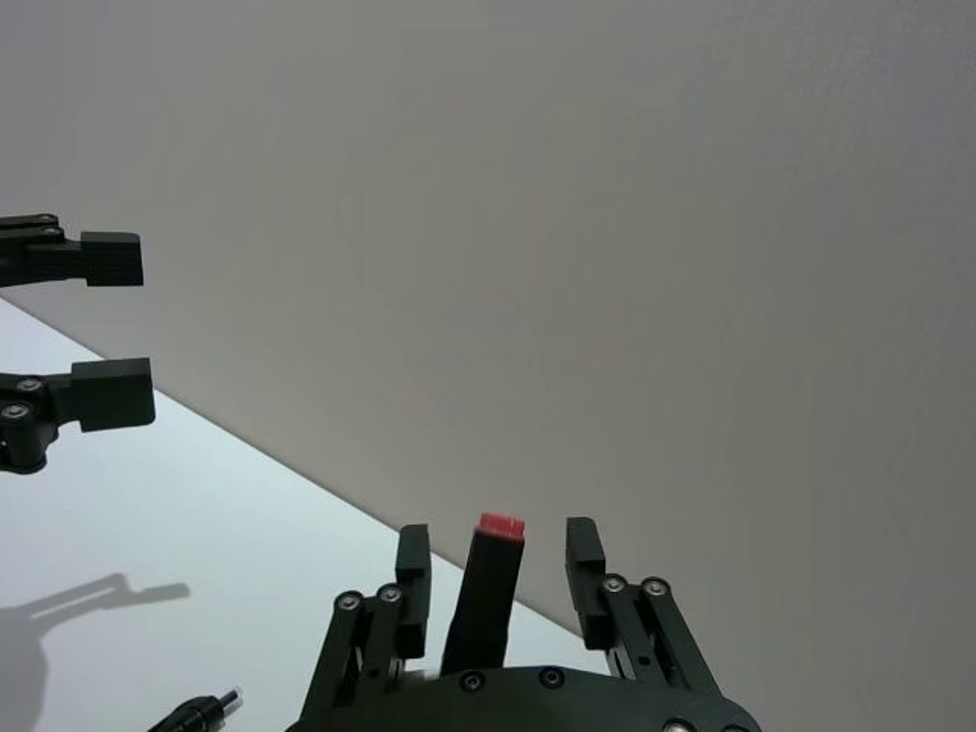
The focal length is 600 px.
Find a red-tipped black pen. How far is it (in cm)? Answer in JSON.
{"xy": [488, 580], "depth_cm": 14.1}
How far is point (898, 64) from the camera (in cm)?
21.7
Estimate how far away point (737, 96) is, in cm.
24.6
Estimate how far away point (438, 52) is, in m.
0.310
